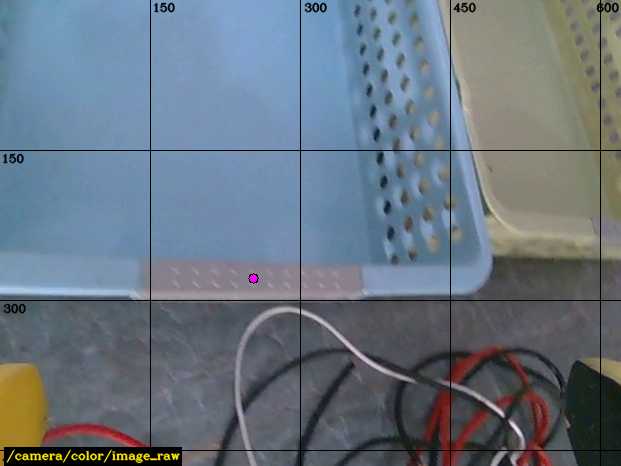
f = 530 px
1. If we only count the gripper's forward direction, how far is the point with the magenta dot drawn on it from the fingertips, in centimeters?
7.8 centimetres
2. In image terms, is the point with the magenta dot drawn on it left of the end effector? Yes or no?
yes
